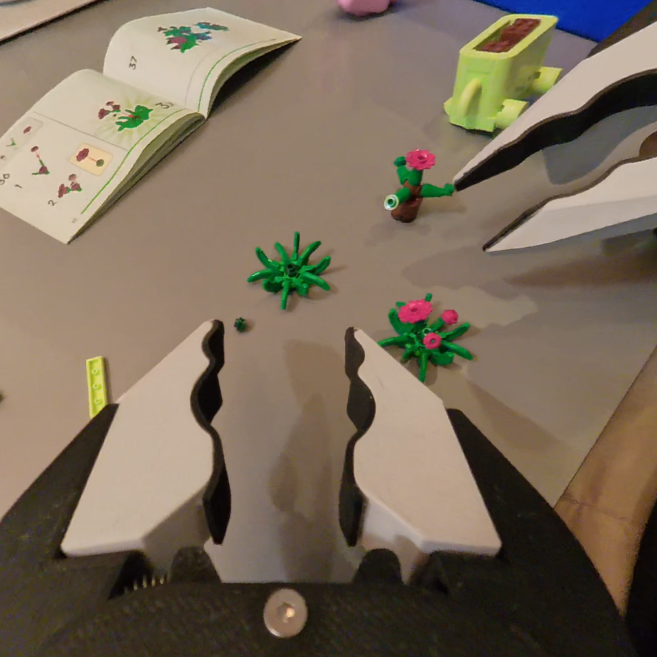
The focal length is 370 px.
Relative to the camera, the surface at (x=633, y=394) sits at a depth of 0.194m.
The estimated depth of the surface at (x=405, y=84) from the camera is 0.310m.
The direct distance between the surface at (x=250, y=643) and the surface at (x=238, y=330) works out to 0.157m.
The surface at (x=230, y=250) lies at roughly 0.217m from the camera.
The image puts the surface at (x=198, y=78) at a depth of 0.271m.
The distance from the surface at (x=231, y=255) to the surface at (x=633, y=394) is 0.220m.
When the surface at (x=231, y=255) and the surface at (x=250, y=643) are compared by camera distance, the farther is the surface at (x=231, y=255).
